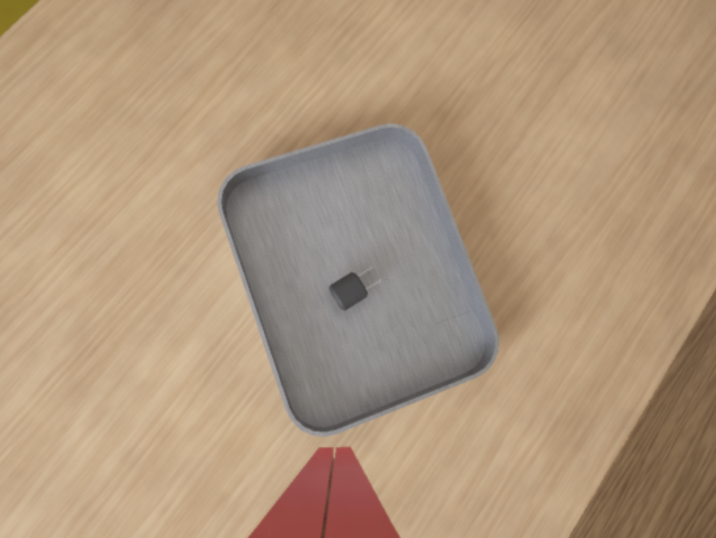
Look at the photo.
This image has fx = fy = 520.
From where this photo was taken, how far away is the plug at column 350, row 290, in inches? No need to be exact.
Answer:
16
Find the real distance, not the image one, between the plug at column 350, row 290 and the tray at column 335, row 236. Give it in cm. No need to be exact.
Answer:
5
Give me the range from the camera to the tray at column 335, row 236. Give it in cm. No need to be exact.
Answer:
44
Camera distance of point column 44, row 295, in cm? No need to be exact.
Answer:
42
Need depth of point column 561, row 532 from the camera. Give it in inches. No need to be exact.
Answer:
17
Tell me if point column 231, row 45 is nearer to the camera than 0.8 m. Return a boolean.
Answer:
true
